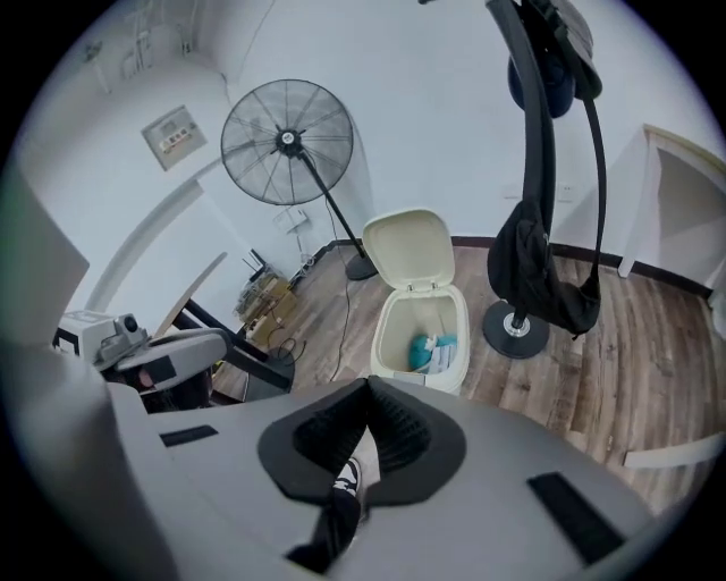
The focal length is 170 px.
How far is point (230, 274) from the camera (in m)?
1.532
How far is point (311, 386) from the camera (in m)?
0.931
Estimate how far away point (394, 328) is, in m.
0.517
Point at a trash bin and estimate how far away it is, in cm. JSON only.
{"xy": [410, 246], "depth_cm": 38.5}
